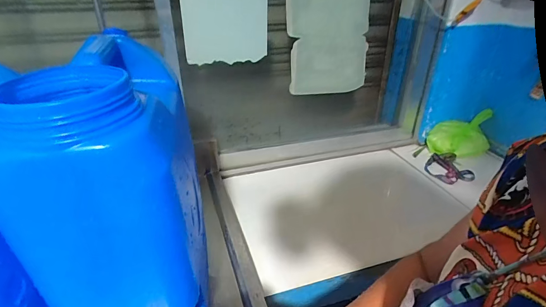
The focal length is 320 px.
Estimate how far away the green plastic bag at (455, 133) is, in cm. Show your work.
Edge pixels: (426, 135), (492, 116)
Real span: about 22.2 cm
Span in pixels = sqrt((492 - 426)^2 + (135 - 116)^2) = 69 px
Depth = focal length * real span / span in pixels = 320 * 22.2 / 69 = 103.0 cm
